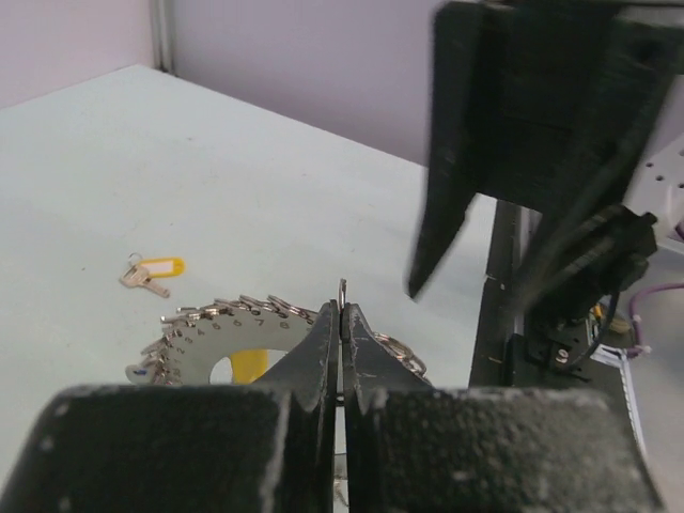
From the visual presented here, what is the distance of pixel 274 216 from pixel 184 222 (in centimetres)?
10.8

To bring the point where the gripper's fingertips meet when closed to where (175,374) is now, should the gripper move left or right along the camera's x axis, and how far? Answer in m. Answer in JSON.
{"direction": "left", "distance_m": 0.076}

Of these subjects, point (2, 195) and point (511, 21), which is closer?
point (511, 21)

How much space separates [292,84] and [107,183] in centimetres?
40.1

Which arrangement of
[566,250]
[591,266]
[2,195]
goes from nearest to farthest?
[566,250]
[591,266]
[2,195]

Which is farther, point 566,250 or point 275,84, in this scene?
point 275,84

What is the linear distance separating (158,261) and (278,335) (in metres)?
0.319

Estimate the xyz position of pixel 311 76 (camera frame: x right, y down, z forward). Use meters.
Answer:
(-0.062, -0.332, 0.754)

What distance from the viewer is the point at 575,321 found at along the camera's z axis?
47.2cm

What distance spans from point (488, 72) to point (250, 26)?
69.8 cm

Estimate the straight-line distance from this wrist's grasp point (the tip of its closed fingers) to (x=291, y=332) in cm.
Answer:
3.1

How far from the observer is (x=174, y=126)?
25.15 inches

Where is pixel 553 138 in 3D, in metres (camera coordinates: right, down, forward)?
(0.094, -0.055, 0.188)

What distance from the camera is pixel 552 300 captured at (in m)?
0.473

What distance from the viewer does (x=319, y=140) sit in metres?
0.698

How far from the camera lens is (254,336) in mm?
174

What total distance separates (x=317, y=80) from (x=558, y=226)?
68.2 centimetres

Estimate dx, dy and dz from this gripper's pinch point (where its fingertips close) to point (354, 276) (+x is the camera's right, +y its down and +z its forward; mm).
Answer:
(12, 1, 334)

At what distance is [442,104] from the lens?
0.181m

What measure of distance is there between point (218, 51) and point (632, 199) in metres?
0.731

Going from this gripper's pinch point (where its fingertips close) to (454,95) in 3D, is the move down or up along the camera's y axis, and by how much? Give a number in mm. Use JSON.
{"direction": "up", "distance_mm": 88}

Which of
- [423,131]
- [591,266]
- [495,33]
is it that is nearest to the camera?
[495,33]

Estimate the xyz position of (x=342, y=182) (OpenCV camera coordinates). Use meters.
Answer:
(-0.005, -0.115, 0.622)

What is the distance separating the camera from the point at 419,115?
2.391 feet

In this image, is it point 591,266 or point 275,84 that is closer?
point 591,266

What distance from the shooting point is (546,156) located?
19.5 centimetres

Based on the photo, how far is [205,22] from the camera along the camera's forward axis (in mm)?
765
